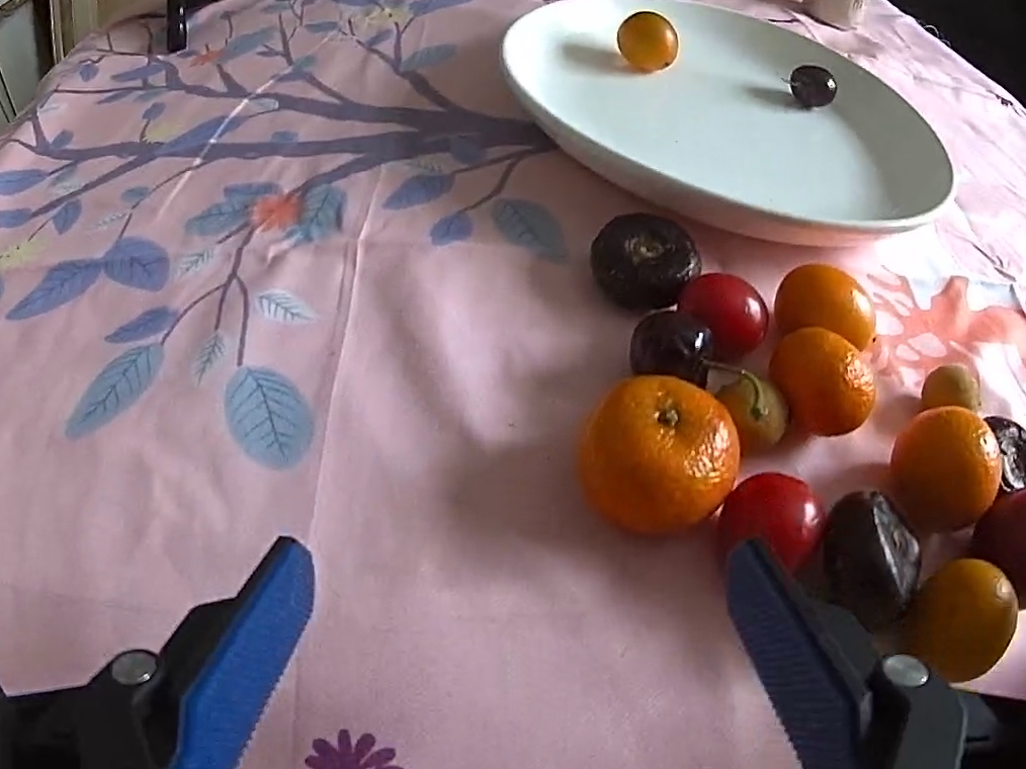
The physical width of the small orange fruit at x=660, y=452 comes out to 42mm.
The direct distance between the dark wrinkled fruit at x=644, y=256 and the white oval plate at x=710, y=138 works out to 126mm.
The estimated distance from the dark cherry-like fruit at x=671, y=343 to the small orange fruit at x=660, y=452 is 47mm.
